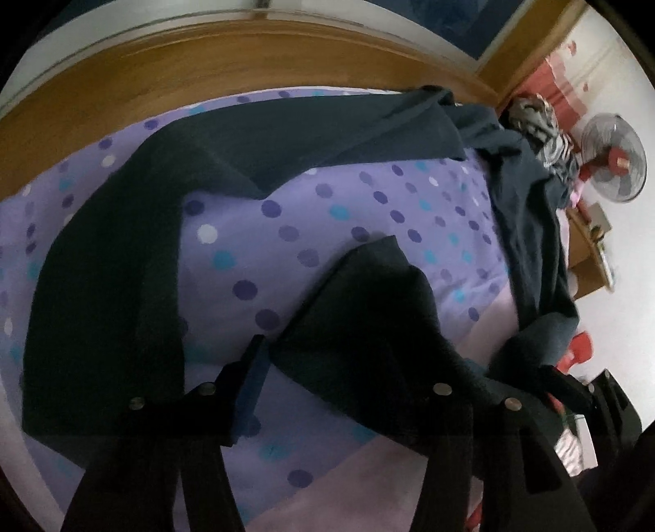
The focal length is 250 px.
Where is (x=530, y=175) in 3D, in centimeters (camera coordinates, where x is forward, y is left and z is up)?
(29.8, -34.7, 17.4)

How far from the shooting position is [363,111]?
210 millimetres

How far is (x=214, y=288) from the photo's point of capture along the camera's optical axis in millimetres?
125

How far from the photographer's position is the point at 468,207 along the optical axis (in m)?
0.24

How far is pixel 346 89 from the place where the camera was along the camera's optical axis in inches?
9.91

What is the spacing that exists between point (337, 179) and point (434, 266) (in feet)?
0.33

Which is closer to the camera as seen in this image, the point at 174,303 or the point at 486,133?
the point at 174,303

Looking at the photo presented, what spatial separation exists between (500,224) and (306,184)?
240 mm

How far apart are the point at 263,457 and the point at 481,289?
208 mm

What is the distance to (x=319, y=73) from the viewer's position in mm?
216

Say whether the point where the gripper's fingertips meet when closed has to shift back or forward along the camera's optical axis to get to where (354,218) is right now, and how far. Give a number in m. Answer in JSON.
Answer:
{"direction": "forward", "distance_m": 0.042}

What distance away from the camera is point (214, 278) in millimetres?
127

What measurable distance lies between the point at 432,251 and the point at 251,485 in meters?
0.20

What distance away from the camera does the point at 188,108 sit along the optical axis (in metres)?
0.16

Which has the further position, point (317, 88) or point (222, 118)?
point (317, 88)

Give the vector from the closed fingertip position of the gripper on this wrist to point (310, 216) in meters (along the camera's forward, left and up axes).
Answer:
(0.031, 0.010, 0.075)

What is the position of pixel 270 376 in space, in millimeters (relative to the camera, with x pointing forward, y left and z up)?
(117, 27, -49)

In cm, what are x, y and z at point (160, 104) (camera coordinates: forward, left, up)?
(14.2, 14.0, 14.7)

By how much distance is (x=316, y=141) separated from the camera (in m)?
0.18

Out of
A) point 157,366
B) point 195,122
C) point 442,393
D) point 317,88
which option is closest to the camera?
point 442,393

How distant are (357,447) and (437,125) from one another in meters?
0.32

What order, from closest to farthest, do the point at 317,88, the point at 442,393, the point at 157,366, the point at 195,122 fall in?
the point at 442,393
the point at 157,366
the point at 195,122
the point at 317,88

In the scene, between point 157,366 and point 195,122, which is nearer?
point 157,366

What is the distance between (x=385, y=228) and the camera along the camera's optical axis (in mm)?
179

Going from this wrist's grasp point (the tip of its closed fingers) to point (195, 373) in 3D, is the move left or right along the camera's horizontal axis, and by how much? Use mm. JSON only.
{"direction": "left", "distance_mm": 63}

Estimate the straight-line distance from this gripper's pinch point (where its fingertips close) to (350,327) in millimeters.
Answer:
18

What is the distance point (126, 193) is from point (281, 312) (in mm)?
122
